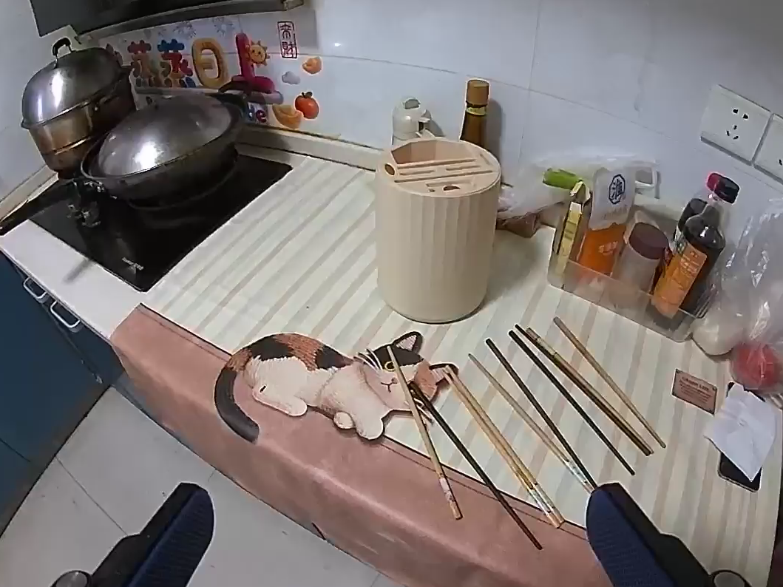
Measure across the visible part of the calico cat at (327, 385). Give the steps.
Physical size ≈ 28.5 cm
Edge pixels: (214, 389), (438, 383)
Size in pixels = √((438 − 214)² + (389 − 383)²) = 224 px
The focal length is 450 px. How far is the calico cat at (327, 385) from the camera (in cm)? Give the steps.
Depth = focal length × physical size ÷ size in pixels = 450 × 28.5 ÷ 224 = 57.3 cm
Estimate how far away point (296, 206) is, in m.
0.77
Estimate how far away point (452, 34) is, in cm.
56.1
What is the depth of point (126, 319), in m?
0.62
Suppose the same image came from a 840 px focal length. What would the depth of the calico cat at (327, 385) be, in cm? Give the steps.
Depth = focal length × physical size ÷ size in pixels = 840 × 28.5 ÷ 224 = 106.9 cm
